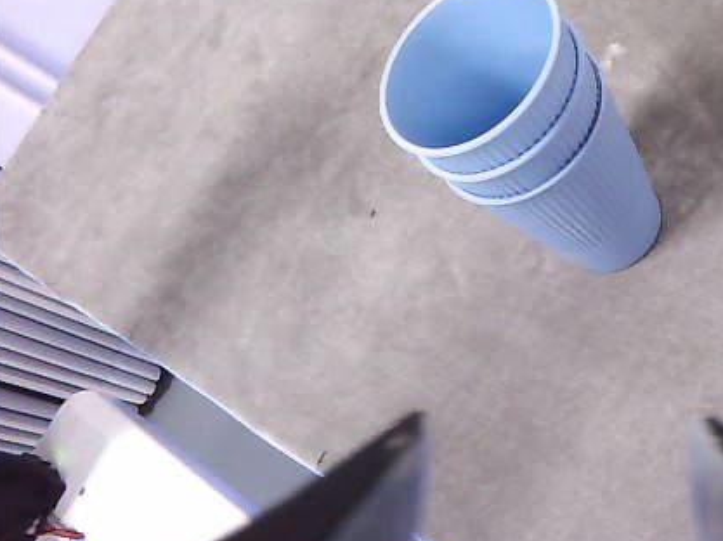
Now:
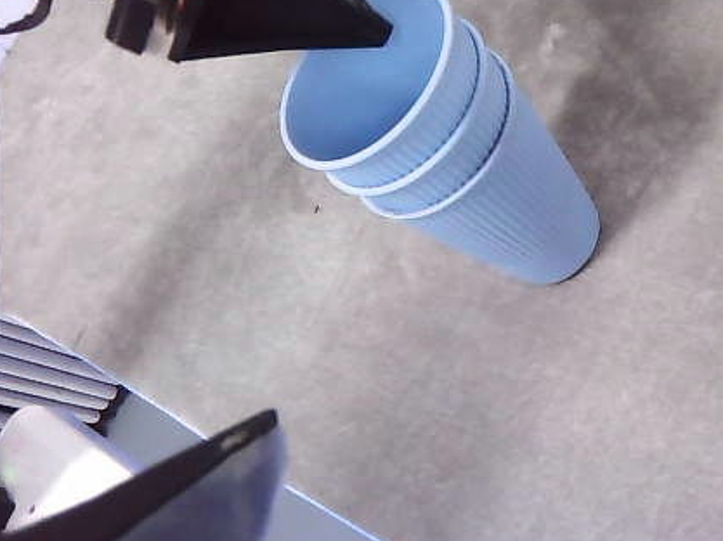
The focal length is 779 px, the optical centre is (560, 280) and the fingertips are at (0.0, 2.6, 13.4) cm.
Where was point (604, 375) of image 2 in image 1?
[650, 387]
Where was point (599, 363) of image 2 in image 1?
[645, 375]
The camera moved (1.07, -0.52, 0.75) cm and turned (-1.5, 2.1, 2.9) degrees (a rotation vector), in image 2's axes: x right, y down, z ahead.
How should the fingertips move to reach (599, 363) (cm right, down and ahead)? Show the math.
In image 1: (645, 375)
Lens distortion: small
Without the rotation = (645, 375) rotated by (1.5, -2.1, -2.9) degrees = (620, 350)
Disparity in x = 620 - 599 = 21 px
Pixels from centre = 620 - 560 = 60 px
Depth = (focal length * move right - pixels from centre * move ahead) / disparity = (779 * 1.07 - 60 * 0.75) / 21 = (833.53 - 45) / 21 = 788.53 / 21 = 37.5 cm
Right of the camera = (x - centre x) * depth / focal length = (599 - 560) * 37.5 / 779 = 1.9 cm
Down from the camera = (y - centre y) * depth / focal length = (363 - 280) * 37.5 / 779 = 4.0 cm
Offset = (right, down, depth) - fingertips = (1.9, 4.0, 37.5) - (0.0, 2.6, 13.4) = (1.9, 1.4, 24.1) cm
Would the fingertips close on that exact spot? no
